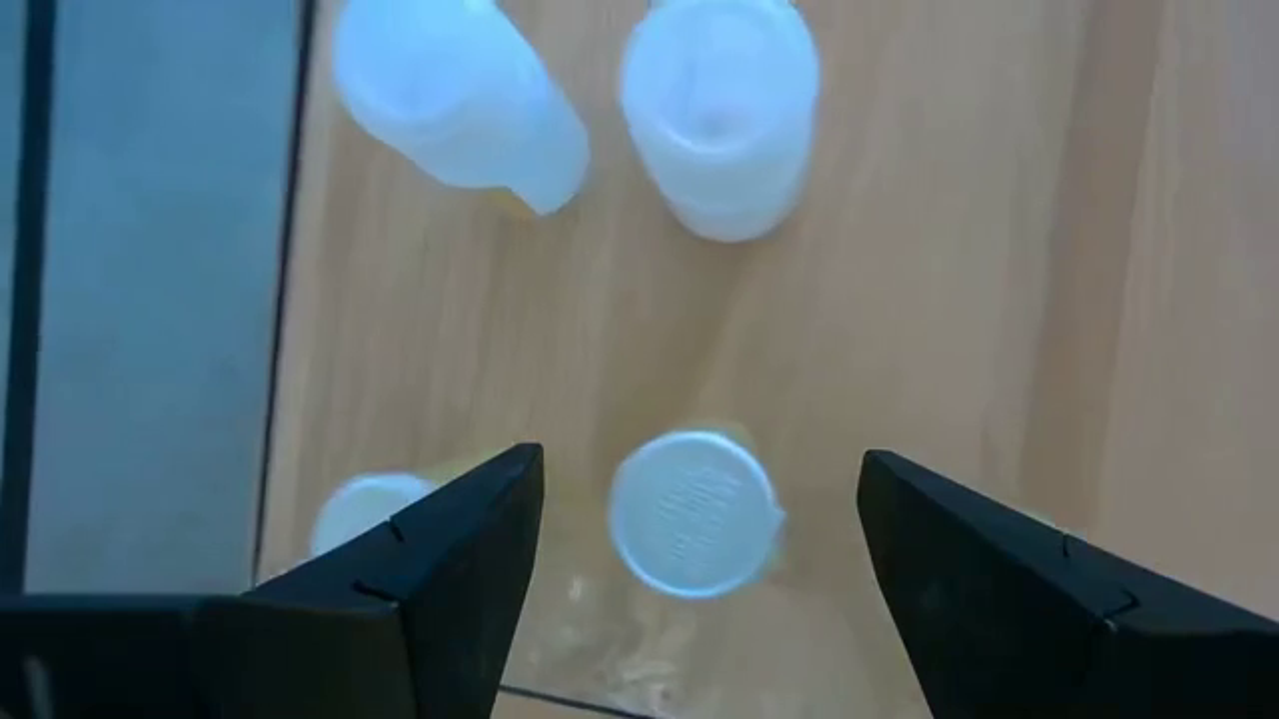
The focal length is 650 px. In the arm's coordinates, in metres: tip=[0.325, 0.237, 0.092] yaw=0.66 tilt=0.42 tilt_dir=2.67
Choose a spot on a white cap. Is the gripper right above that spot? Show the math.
White cap: pixel (694, 512)
Where the gripper would land: (704, 478)
Error right in the image ≈ -0.001 m
Error up in the image ≈ -0.004 m
Image right, in the arm's axes = (cos(yaw), sin(yaw)) = (cos(0.66), sin(0.66)) = (0.790, 0.613)
Image up, in the arm's axes = (-sin(yaw), cos(yaw)) = (-0.613, 0.790)
Move = error right × image right + error up × image up = -0.001 × (0.790, 0.613) + (-0.004) × (-0.613, 0.790) = (0.002, -0.004) m
New position = tip + move = (0.325, 0.237) + (0.002, -0.004) = (0.327, 0.233) m
Distance to move = √(0.002² + (-0.004)²) = 0.004 m
Lined up (within 0.02 m)? 0.004 < 0.02, so yes
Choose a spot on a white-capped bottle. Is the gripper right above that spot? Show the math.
White-capped bottle: pixel (722, 68)
Where the gripper would land: (704, 478)
Error right in the image ≈ 0.005 m
Error up in the image ≈ 0.065 m
Image right, in the arm's axes = (cos(yaw), sin(yaw)) = (cos(0.66), sin(0.66)) = (0.790, 0.613)
Image up, in the arm's axes = (-sin(yaw), cos(yaw)) = (-0.613, 0.790)
Move = error right × image right + error up × image up = 0.005 × (0.790, 0.613) + 0.065 × (-0.613, 0.790) = (-0.036, 0.054) m
New position = tip + move = (0.325, 0.237) + (-0.036, 0.054) = (0.289, 0.291) m
Distance to move = √((-0.036)² + 0.054²) = 0.065 m
Lined up (within 0.02 m)? 0.065 ≥ 0.02, so no
